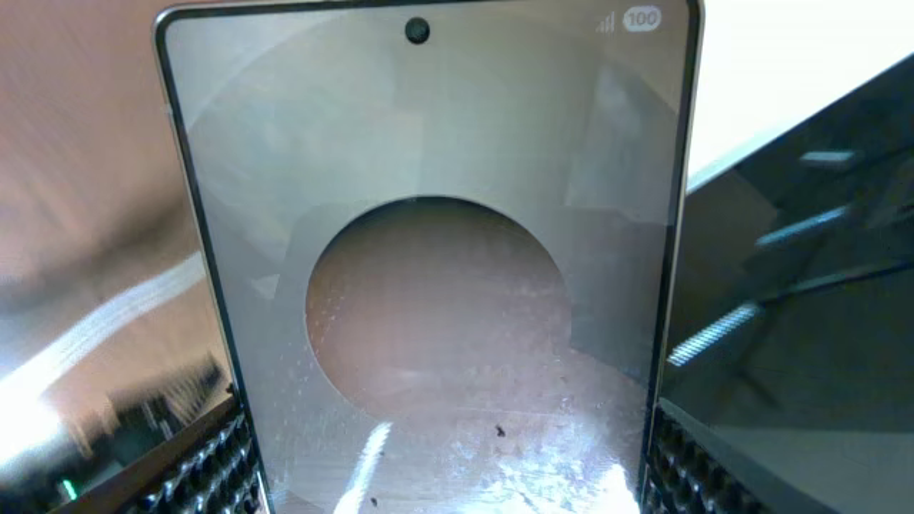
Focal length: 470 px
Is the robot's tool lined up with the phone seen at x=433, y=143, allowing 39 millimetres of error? Nope.
